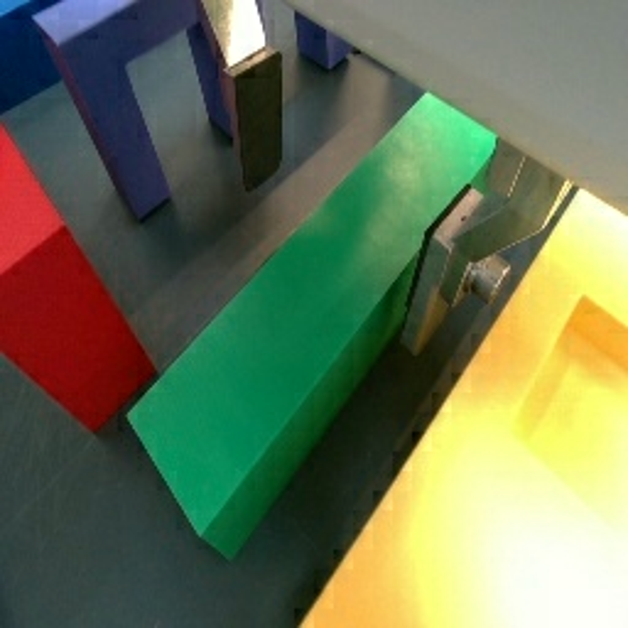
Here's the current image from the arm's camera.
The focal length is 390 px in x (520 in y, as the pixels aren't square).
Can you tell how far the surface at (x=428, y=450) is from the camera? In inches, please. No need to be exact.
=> around 3 in
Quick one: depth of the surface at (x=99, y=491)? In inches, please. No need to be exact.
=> around 6 in
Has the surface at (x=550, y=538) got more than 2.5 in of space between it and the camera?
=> yes
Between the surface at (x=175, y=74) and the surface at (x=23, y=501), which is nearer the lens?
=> the surface at (x=23, y=501)
